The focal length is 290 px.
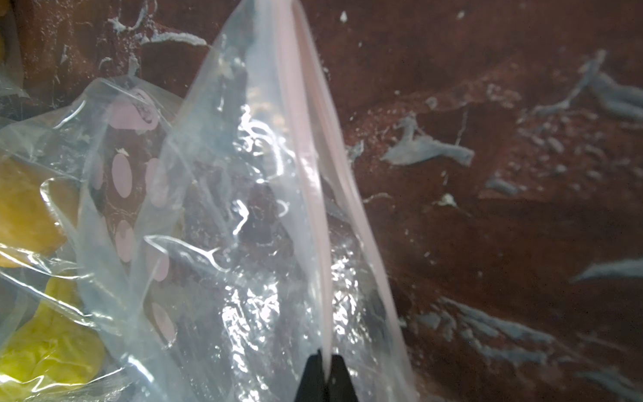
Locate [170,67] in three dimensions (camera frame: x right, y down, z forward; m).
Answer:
(-0.076, -0.062, 0.147)

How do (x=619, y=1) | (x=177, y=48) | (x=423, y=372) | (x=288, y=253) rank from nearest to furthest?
1. (x=619, y=1)
2. (x=423, y=372)
3. (x=288, y=253)
4. (x=177, y=48)

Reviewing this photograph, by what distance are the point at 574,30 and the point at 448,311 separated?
0.075 metres

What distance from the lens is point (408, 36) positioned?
0.284 feet

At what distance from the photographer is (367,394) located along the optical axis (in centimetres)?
10.9

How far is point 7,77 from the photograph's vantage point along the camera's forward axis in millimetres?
266

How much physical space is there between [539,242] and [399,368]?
60mm

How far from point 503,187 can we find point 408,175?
2.6 cm

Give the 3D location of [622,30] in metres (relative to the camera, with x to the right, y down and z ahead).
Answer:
(0.066, -0.034, 0.063)

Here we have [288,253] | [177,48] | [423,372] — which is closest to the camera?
[423,372]

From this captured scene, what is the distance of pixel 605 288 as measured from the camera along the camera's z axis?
0.070m

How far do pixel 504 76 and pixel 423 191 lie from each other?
1.37 inches

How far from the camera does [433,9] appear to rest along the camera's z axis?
0.269 ft

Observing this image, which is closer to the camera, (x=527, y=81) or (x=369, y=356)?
(x=527, y=81)

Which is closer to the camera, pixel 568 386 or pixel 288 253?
pixel 568 386

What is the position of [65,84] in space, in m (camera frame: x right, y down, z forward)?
(-0.188, -0.080, 0.215)

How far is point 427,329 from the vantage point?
95mm

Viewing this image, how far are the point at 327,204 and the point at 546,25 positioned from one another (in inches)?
2.97

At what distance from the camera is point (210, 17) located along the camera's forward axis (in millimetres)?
128

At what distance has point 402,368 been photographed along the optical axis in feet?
0.332

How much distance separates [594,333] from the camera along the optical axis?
0.237ft

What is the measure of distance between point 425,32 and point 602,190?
0.058 meters
